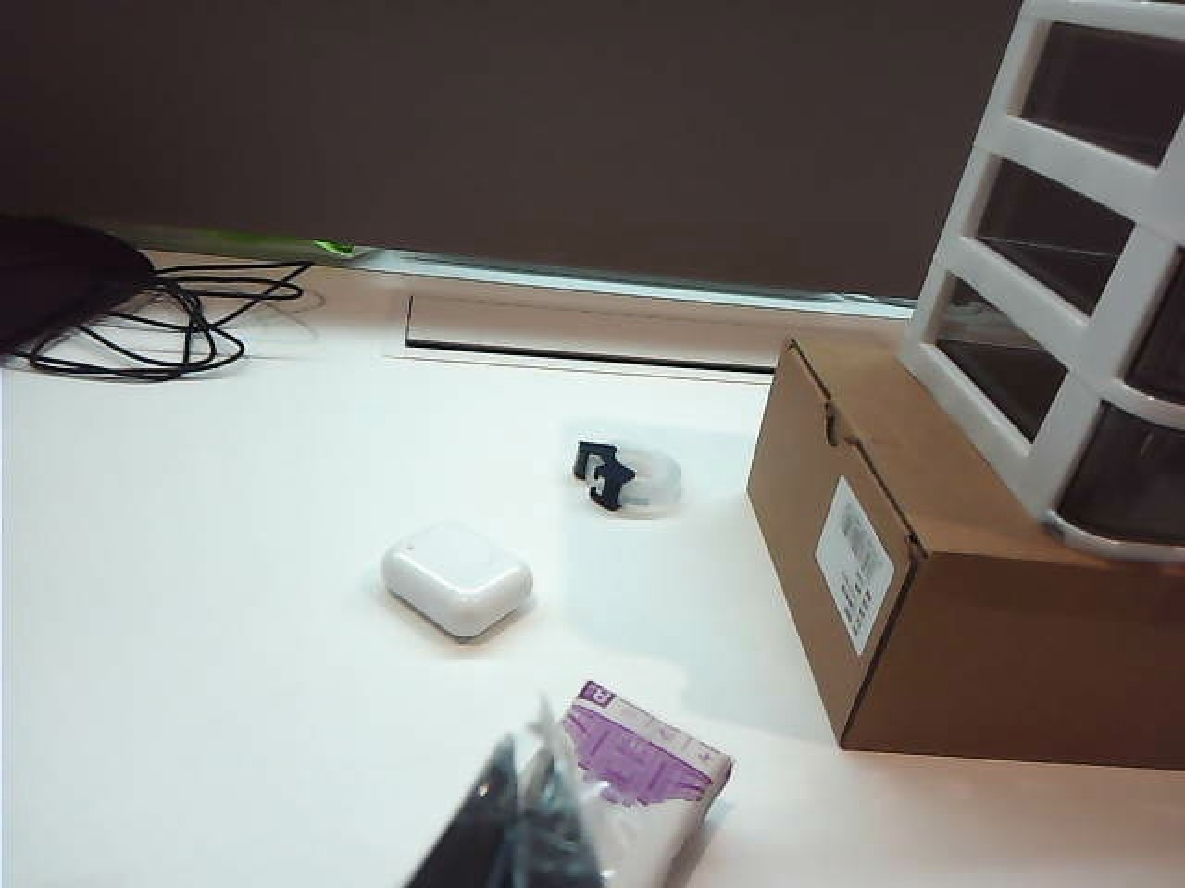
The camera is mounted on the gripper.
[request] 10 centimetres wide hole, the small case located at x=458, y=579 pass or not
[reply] yes
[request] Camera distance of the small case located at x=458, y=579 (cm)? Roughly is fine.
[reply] Its depth is about 32 centimetres.
